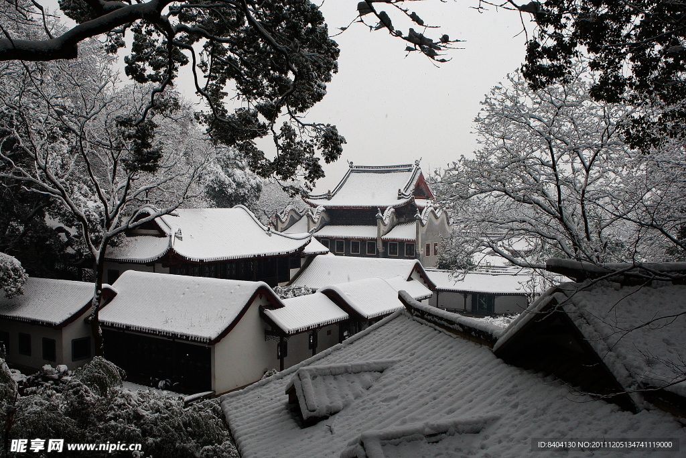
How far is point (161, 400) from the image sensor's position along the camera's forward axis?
6.91 m

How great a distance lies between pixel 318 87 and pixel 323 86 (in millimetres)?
89

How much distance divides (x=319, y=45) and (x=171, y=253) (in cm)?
1507

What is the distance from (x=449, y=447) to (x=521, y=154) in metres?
8.67

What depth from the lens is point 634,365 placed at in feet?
9.44

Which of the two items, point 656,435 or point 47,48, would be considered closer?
point 656,435

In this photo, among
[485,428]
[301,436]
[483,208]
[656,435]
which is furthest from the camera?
[483,208]

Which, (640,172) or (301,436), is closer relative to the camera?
(301,436)

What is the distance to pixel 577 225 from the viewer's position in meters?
11.2

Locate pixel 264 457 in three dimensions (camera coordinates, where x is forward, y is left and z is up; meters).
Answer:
(4.66, 0.79, -2.29)

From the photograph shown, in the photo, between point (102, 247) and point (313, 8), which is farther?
point (102, 247)

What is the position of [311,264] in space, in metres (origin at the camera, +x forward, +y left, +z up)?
(25.61, 1.71, -1.95)

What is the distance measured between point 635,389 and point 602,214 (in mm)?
9911

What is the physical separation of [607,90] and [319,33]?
11.6 ft

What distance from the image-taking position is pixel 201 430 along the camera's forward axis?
647cm

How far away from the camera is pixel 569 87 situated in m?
10.1

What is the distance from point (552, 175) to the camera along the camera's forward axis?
408 inches

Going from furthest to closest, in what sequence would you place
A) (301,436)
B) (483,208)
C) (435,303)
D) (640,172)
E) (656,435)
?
(435,303) → (483,208) → (640,172) → (301,436) → (656,435)

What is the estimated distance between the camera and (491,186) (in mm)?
10805

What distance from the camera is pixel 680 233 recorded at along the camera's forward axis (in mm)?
8953

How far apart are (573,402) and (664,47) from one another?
378 centimetres

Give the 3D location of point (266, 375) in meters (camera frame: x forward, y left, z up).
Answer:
(11.55, 1.90, -3.62)

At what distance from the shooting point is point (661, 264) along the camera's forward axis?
3580 mm
